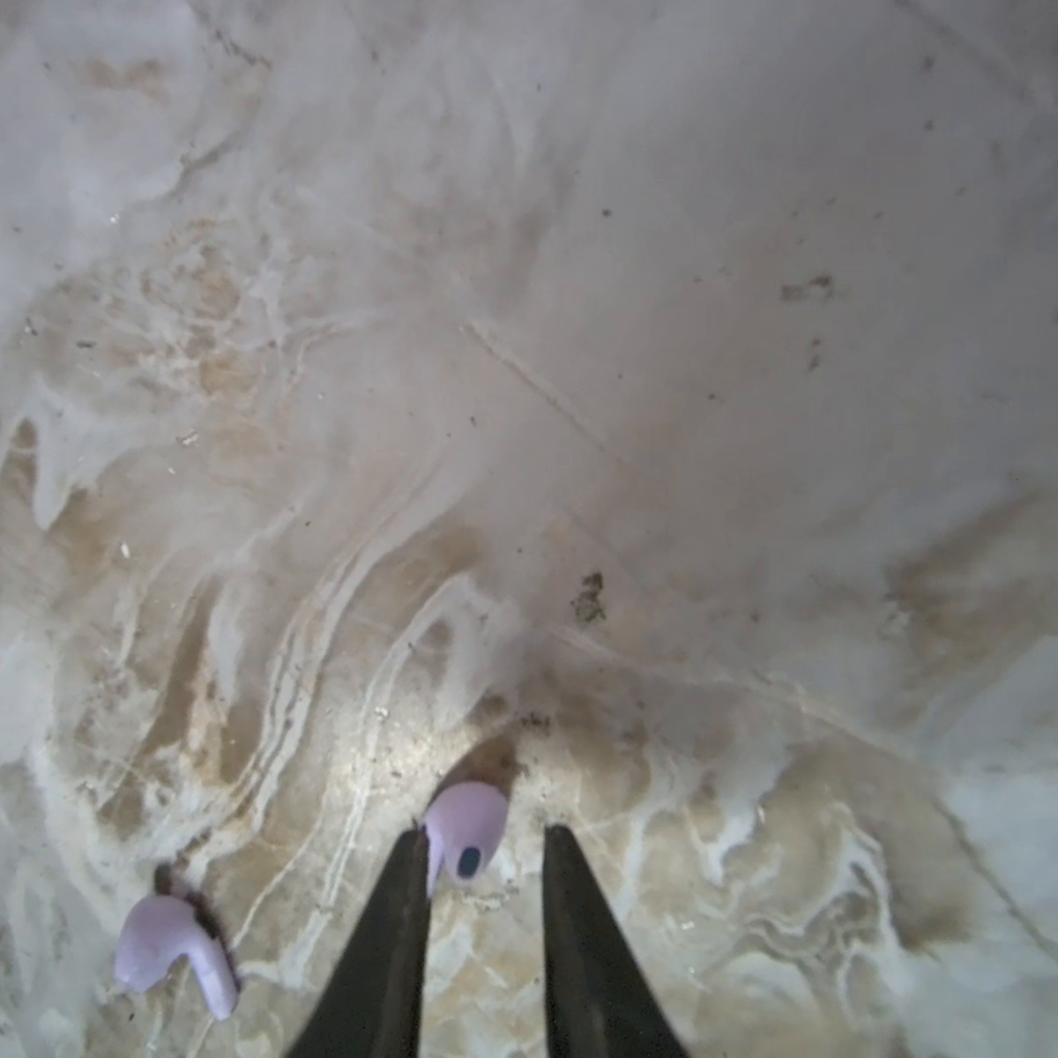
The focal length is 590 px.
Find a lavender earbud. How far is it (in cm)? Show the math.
Location: (167, 935)
Opposite edges: (122, 932), (232, 970)
Size in the image = sqrt((232 - 122)^2 + (970 - 932)^2) = 116 px
Actual size ≈ 2.6 cm
Depth = focal length * actual size / size in the image = 590 * 2.6 / 116 = 13.2 cm
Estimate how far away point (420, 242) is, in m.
0.10
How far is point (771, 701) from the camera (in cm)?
10.6
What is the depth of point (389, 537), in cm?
11.3
